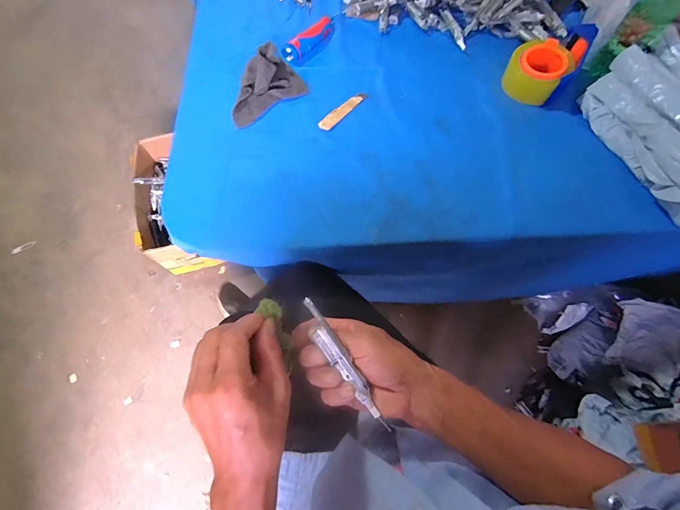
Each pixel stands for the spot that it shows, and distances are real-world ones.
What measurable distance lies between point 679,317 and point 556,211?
1.762ft

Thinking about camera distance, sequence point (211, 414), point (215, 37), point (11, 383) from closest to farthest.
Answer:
1. point (211, 414)
2. point (215, 37)
3. point (11, 383)

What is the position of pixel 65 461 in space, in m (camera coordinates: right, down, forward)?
(-0.776, 0.584, 0.909)

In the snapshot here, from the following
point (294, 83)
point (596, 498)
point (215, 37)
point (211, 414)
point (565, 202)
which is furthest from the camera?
point (215, 37)

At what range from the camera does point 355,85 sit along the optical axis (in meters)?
0.599

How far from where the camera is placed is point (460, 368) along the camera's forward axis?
1056 millimetres

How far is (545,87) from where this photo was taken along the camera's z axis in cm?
54.0

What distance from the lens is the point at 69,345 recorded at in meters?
1.039

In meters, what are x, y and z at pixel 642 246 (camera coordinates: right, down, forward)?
(0.612, -0.017, 0.650)

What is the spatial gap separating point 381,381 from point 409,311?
2.716 ft

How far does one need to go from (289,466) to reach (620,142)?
0.712 meters

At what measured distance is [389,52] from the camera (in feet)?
2.067

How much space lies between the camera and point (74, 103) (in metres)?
1.338

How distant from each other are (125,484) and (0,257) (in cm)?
92.7

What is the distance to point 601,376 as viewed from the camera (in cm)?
85.6

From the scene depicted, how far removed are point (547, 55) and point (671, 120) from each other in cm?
21.4

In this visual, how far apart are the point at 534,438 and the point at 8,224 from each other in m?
1.705

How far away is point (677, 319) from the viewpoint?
0.746 m

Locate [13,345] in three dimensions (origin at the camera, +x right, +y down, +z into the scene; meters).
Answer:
(-1.039, 0.287, 1.024)

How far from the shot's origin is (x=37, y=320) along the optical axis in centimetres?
105.9

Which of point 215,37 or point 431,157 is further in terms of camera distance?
point 215,37

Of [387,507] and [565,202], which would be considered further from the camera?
[565,202]
